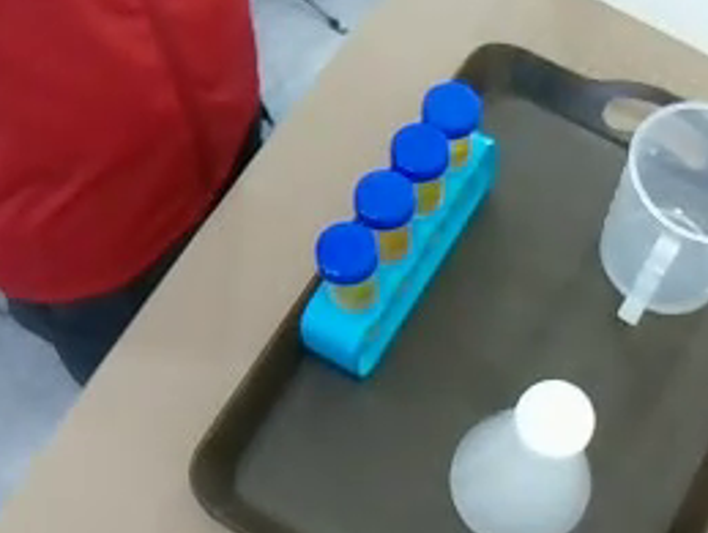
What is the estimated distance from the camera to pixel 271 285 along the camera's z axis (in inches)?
25.72

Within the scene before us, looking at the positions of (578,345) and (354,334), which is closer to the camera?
(354,334)

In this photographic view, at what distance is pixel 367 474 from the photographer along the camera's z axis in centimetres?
59.3

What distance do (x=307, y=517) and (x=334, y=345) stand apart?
105 mm

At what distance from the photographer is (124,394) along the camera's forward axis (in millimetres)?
623

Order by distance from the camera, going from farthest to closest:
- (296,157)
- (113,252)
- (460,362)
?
(113,252), (296,157), (460,362)

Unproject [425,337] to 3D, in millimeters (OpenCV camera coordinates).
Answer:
(45, 45, 630)

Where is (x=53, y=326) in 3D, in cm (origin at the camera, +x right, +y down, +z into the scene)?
(-29.1, 5.6, 93.3)

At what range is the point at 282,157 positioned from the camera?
69.5 cm

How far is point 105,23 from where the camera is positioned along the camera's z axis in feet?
2.074

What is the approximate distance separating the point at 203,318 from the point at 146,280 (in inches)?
10.40

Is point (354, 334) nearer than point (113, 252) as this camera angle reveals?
Yes

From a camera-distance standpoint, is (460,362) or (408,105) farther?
(408,105)

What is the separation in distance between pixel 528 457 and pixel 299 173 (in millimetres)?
297

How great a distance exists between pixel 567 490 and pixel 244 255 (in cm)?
27.7

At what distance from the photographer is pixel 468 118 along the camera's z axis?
22.39 inches

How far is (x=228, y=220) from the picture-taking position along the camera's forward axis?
675 mm

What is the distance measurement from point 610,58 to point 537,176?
126mm

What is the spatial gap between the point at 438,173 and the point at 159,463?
0.810 ft

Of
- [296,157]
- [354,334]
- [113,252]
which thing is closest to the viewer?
[354,334]

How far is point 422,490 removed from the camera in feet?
1.927

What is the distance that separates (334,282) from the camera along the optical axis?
532mm

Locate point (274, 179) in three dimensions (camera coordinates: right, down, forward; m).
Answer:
(-0.055, -0.061, 0.688)
